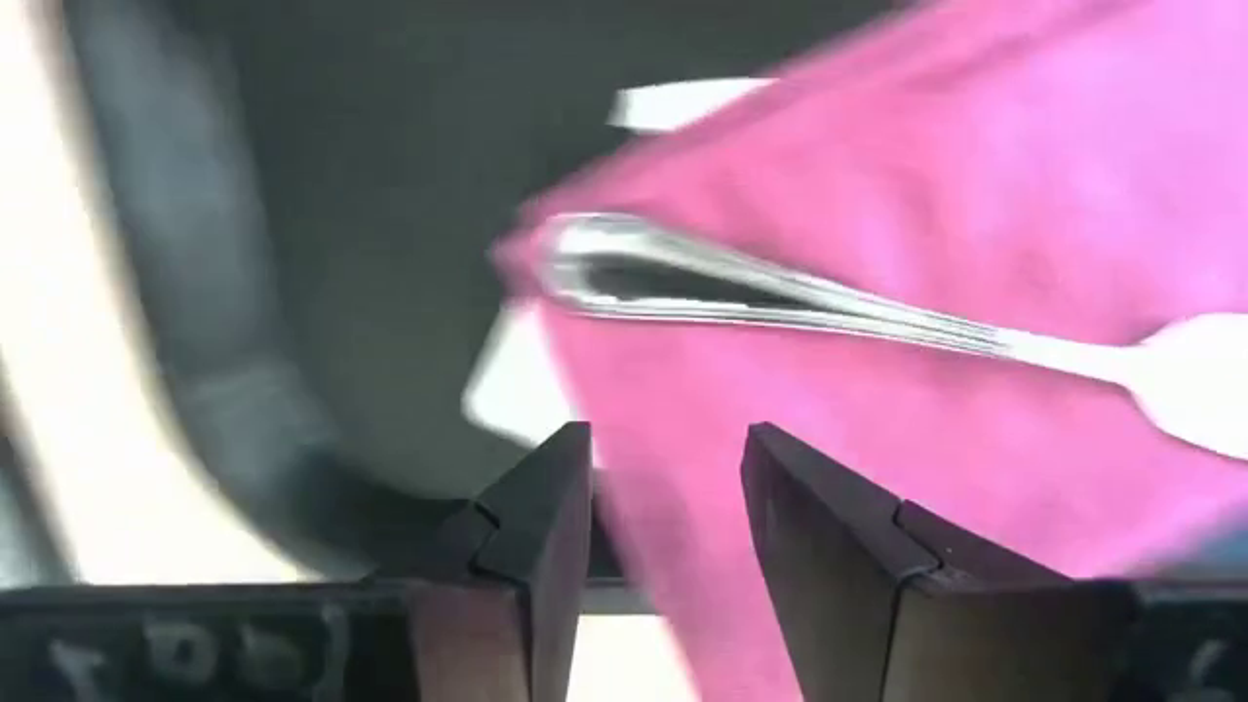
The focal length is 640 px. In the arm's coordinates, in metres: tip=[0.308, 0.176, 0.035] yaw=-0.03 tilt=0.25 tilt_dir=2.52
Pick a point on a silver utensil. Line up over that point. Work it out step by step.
Silver utensil: pixel (1180, 369)
Going straight down, the gripper lands at: (699, 400)
Offset right in the image ≈ 0.094 m
Offset up in the image ≈ 0.011 m
Image right, in the arm's axes = (cos(yaw), sin(yaw)) = (cos(-0.03), sin(-0.03)) = (1.000, -0.030)
Image up, in the arm's axes = (-sin(yaw), cos(yaw)) = (0.030, 1.000)
Move = offset right × image right + offset up × image up = 0.094 × (1.000, -0.030) + 0.011 × (0.030, 1.000) = (0.094, 0.008) m
Target = tip + move = (0.308, 0.176) + (0.094, 0.008) = (0.402, 0.184) m
Distance to move = √(0.094² + 0.008²) = 0.094 m
Lined up to begin with (within 0.02 m)? 0.094 ≥ 0.02, so no
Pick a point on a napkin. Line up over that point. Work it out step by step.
Napkin: pixel (981, 164)
Going straight down, the gripper lands at: (699, 400)
Offset right in the image ≈ 0.054 m
Offset up in the image ≈ 0.051 m
Image right, in the arm's axes = (cos(yaw), sin(yaw)) = (cos(-0.03), sin(-0.03)) = (1.000, -0.030)
Image up, in the arm's axes = (-sin(yaw), cos(yaw)) = (0.030, 1.000)
Move = offset right × image right + offset up × image up = 0.054 × (1.000, -0.030) + 0.051 × (0.030, 1.000) = (0.056, 0.049) m
Target = tip + move = (0.308, 0.176) + (0.056, 0.049) = (0.364, 0.225) m
Distance to move = √(0.056² + 0.049²) = 0.074 m
Lined up to begin with (within 0.02 m)? 0.074 ≥ 0.02, so no
